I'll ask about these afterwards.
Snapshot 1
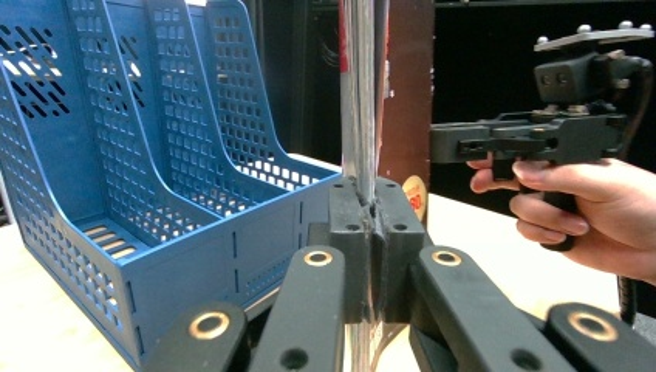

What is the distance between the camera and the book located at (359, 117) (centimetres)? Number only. 9.0
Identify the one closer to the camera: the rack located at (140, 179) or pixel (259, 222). pixel (259, 222)
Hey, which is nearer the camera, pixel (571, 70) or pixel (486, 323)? pixel (486, 323)
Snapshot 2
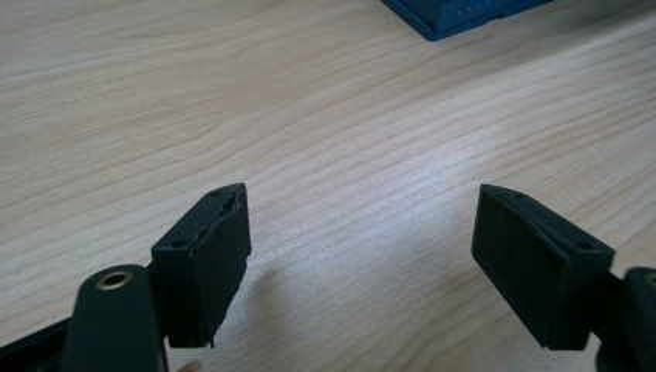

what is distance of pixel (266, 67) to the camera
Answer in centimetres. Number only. 17.2
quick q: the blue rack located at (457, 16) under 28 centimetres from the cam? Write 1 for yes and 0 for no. 1
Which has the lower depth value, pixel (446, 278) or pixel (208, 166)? pixel (446, 278)
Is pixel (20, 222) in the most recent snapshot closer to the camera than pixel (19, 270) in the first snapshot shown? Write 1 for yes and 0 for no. 1
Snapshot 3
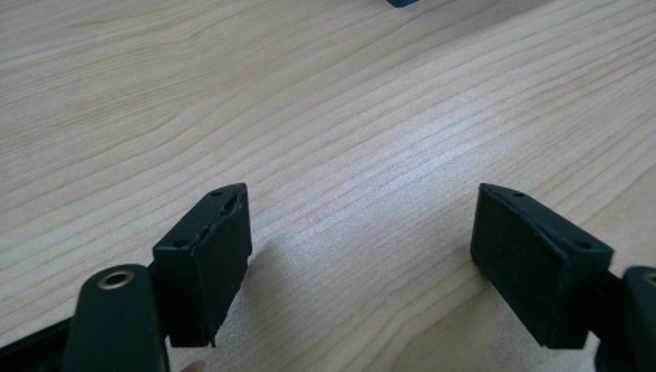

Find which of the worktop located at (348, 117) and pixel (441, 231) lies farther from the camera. worktop located at (348, 117)
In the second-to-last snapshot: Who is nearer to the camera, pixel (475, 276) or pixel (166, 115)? pixel (475, 276)
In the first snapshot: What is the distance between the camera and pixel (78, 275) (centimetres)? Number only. 26.5
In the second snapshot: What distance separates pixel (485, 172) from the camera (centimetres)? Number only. 13.2
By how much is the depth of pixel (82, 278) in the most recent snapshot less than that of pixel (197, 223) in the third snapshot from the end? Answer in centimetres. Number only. 19.3
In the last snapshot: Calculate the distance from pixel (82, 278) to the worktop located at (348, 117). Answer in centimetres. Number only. 10.8
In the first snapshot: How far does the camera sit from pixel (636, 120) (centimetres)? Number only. 22.8
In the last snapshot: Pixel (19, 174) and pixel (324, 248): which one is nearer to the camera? pixel (324, 248)
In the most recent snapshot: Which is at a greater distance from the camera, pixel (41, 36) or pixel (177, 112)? pixel (41, 36)
